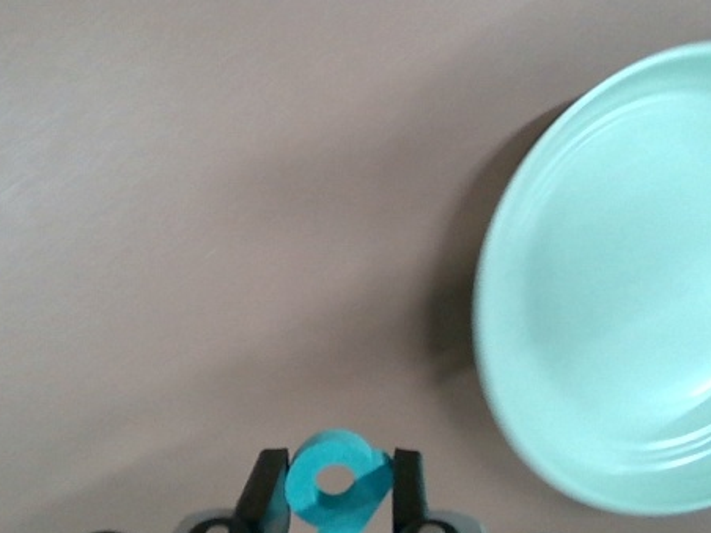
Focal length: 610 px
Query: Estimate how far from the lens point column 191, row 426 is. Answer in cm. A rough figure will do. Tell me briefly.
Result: Point column 191, row 426 is at a depth of 25 centimeters.
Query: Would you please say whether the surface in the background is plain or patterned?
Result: Plain, with soft shadows.
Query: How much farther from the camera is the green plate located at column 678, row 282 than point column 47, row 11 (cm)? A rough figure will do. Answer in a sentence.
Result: From the camera, the green plate located at column 678, row 282 is more distant than point column 47, row 11 by 5 centimeters.
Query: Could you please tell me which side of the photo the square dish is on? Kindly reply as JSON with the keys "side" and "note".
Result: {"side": "right", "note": "The dish has a curved, round rim rather than a square one."}
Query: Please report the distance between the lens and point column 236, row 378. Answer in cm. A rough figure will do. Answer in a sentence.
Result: Point column 236, row 378 has a depth from the camera of 25 centimeters.
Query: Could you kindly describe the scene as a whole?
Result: A pale mint-green round dish sits on a plain greyish-beige surface, partly cut off by the right edge of the photo. At the bottom, the black gripper fingers are on either side of a teal piece with a round hole through it. Soft shadows fall across the surface, with a darker one beside the dish.
